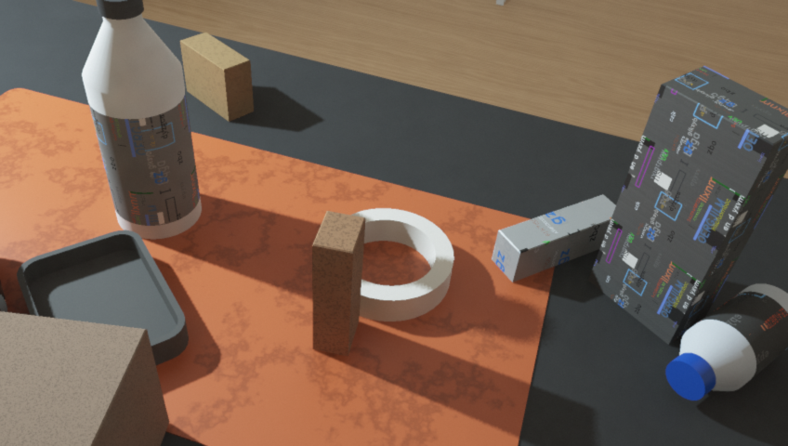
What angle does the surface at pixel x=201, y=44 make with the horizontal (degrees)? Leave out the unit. 0
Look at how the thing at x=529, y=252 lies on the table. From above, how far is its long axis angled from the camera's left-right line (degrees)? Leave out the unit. 29
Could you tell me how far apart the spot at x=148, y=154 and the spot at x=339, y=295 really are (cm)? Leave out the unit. 19.0
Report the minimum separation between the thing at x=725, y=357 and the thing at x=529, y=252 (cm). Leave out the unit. 10.7
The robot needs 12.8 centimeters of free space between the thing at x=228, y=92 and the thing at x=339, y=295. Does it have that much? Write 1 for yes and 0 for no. 1
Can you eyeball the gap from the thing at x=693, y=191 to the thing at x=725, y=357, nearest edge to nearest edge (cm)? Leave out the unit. 0.8
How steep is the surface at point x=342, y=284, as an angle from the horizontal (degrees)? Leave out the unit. 90
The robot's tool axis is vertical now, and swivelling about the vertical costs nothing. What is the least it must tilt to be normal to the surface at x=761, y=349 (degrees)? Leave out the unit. 49
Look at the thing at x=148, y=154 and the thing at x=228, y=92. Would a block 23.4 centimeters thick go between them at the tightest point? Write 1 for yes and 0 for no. 0
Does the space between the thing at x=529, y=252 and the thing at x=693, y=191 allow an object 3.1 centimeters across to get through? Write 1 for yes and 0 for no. 0
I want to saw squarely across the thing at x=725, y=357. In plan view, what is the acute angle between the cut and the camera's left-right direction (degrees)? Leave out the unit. 49
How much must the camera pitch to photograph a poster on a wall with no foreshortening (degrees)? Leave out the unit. 41
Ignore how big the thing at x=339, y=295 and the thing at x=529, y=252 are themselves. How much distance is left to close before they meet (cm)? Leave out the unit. 13.2
